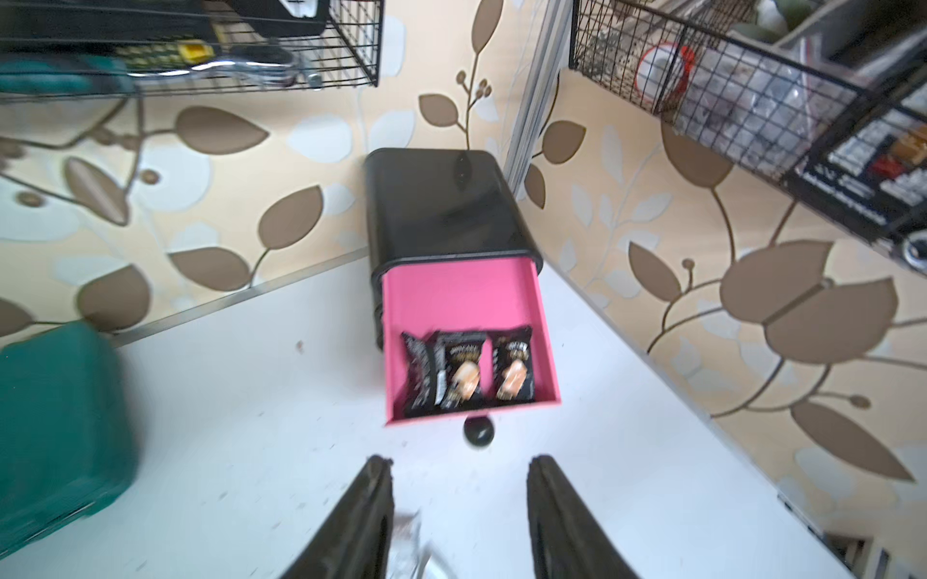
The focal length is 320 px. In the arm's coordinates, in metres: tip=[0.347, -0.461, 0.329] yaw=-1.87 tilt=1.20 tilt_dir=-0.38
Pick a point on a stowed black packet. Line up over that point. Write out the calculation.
Stowed black packet: at (513, 372)
Going straight down, the gripper lands at: (406, 557)
Gap right in the image ≈ 0.089 m
Gap up in the image ≈ 0.135 m
Image right, in the arm's axes = (cos(yaw), sin(yaw)) = (cos(-1.87), sin(-1.87)) = (-0.295, -0.956)
Image up, in the arm's axes = (-sin(yaw), cos(yaw)) = (0.956, -0.295)
Move = gap right × image right + gap up × image up = 0.089 × (-0.295, -0.956) + 0.135 × (0.956, -0.295) = (0.103, -0.125) m
New position = tip + move = (0.347, -0.461) + (0.103, -0.125) = (0.450, -0.586) m
Length of the move = √(0.103² + (-0.125)²) = 0.162 m
Lined up before moving (within 0.02 m)? 0.162 ≥ 0.02, so no
